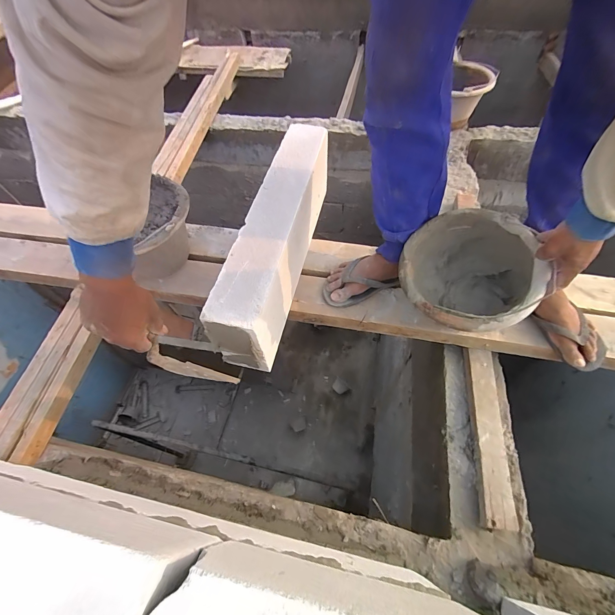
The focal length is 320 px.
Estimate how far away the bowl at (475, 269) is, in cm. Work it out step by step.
Edge pixels: (398, 269), (553, 269)
Actual span ~ 31.5 cm
Span in pixels = 553 - 398 = 155 px
Depth = focal length * actual span / span in pixels = 320 * 31.5 / 155 = 65.0 cm
